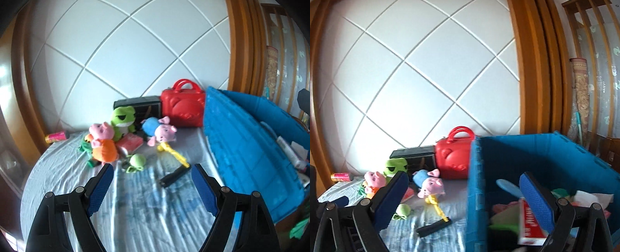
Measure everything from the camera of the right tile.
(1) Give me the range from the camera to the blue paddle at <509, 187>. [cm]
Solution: 26.5
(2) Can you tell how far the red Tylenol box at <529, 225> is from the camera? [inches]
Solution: 6.6
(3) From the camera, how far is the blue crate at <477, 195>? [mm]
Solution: 239
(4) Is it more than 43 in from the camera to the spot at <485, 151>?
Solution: No.
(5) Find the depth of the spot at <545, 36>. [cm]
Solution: 74.7
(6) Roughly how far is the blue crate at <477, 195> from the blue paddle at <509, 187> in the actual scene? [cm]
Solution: 7.5
